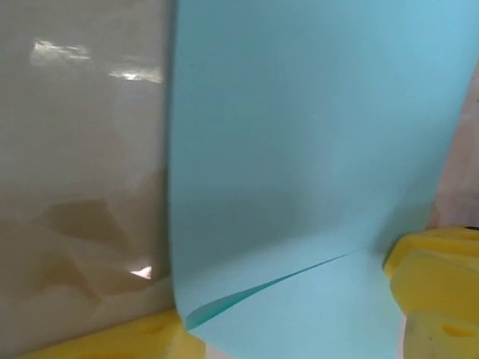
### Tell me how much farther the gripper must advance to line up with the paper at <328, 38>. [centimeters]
2.7 cm

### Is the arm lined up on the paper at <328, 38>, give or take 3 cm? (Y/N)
N

